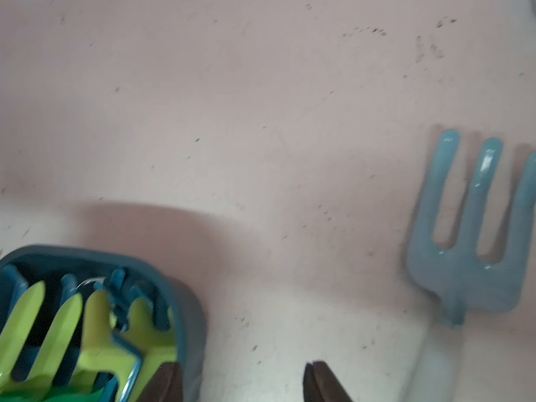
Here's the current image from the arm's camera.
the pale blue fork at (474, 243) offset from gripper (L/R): right: 144 millimeters
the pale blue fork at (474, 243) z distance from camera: 188 millimeters
